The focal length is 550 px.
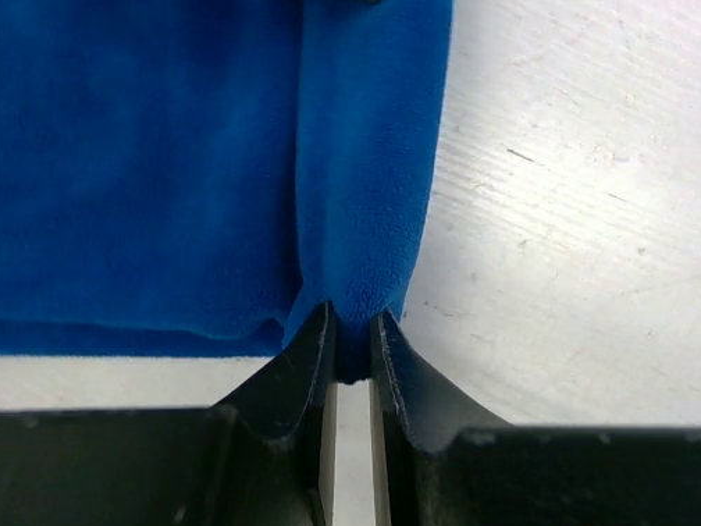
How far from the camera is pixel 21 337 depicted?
196 mm

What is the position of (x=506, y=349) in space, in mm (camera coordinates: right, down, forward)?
(54, 30, 188)

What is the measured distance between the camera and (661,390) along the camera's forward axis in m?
0.19

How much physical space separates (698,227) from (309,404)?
16.1 centimetres

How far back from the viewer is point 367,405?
19.3 cm

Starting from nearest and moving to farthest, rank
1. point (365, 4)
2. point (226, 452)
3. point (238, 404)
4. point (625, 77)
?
point (226, 452) → point (238, 404) → point (365, 4) → point (625, 77)

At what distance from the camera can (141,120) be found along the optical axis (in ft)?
0.60

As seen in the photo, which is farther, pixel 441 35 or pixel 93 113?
pixel 93 113

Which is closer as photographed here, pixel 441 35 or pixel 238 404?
pixel 238 404

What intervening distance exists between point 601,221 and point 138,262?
6.18 inches

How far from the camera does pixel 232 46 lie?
0.588 feet

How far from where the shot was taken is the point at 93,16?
0.18 m

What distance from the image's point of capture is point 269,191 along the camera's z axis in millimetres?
181

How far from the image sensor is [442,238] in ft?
0.61

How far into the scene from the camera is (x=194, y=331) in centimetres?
18.8

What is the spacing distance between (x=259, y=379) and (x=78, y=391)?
0.452 feet

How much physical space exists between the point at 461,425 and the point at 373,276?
77mm

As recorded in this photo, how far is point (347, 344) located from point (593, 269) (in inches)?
3.78

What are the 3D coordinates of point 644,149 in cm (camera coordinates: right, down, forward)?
(9.9, -3.8, 18.0)

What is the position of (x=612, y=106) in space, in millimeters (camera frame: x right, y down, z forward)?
(88, -52, 180)

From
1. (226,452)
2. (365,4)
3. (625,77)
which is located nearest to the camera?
(226,452)

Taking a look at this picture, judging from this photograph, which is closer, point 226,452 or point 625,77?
point 226,452

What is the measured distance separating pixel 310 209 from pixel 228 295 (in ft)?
0.15
